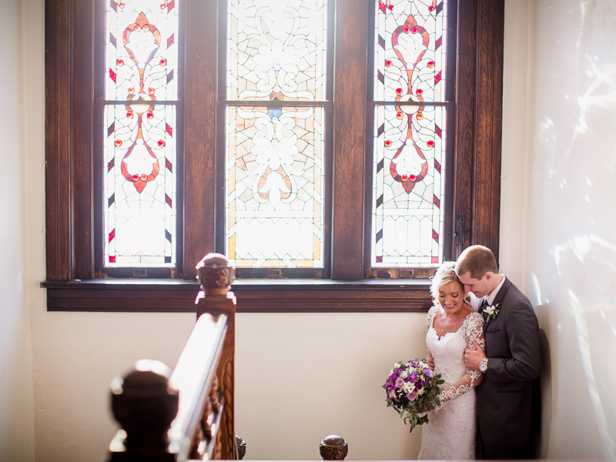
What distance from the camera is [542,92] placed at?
2825 mm

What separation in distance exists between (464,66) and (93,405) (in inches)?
126

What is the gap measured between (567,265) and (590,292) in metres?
0.26

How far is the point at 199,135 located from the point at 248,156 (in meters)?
0.33

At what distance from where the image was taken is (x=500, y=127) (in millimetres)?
3035

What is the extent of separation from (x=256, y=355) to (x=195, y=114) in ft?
5.17

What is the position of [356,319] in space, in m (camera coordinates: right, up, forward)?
(0.31, -0.56, 3.08)

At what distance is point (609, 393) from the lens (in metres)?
2.10

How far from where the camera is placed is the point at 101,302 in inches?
120

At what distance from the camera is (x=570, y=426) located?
7.94 feet

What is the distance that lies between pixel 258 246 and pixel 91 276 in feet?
3.59

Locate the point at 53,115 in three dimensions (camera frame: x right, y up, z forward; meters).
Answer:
(-1.57, 0.71, 3.00)

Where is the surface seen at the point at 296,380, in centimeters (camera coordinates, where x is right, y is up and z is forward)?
(-8, -96, 309)

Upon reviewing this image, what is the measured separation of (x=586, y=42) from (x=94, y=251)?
3053 millimetres

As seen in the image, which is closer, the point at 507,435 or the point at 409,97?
the point at 507,435

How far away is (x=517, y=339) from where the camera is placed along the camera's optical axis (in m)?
2.49

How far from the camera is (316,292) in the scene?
305 cm

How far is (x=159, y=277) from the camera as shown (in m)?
3.19

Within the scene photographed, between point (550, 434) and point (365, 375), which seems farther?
point (365, 375)

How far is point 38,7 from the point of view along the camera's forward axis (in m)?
2.99

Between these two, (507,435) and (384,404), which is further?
(384,404)
